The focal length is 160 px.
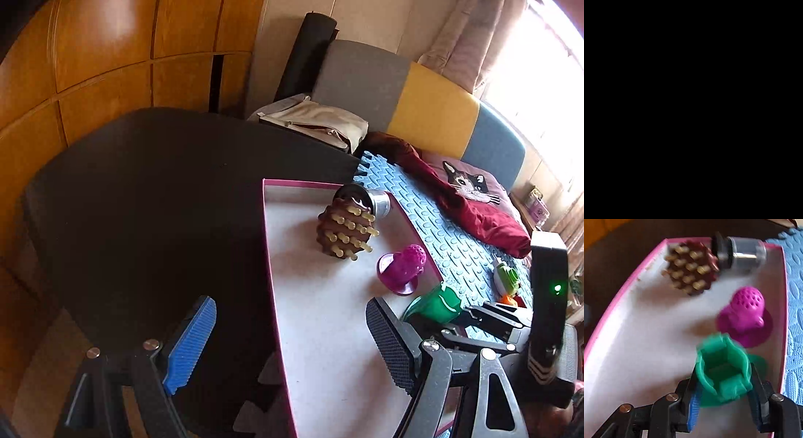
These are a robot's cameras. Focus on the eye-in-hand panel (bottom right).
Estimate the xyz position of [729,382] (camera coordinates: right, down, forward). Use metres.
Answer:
(0.018, 0.029, 0.079)

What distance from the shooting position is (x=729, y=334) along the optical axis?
150 millimetres

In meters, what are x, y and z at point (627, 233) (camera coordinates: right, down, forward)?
(-0.259, -0.334, 0.465)

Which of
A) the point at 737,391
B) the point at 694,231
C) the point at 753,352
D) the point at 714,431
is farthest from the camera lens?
the point at 694,231

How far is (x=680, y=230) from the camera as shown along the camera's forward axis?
1.144ft

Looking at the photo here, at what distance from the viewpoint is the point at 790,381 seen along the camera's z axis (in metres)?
0.117

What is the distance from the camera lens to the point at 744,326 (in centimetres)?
13.6

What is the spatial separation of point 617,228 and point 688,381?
2.578 ft

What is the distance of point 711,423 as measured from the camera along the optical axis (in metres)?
0.115

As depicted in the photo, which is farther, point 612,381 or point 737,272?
point 737,272

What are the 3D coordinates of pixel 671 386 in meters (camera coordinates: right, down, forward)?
(-0.022, 0.053, 0.139)

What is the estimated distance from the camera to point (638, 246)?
35.4 centimetres

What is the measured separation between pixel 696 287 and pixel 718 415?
0.418 feet

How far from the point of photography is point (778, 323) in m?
0.143

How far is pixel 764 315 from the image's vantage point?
150 millimetres

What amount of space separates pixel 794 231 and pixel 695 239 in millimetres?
228

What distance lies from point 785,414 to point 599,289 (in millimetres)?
356

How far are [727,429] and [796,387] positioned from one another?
0.235ft

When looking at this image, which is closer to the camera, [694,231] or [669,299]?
[669,299]

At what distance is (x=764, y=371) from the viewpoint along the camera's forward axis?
0.124 m

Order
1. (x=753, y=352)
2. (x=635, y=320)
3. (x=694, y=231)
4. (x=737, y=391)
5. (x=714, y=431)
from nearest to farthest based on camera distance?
(x=737, y=391), (x=714, y=431), (x=753, y=352), (x=635, y=320), (x=694, y=231)

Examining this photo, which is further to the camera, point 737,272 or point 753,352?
point 737,272
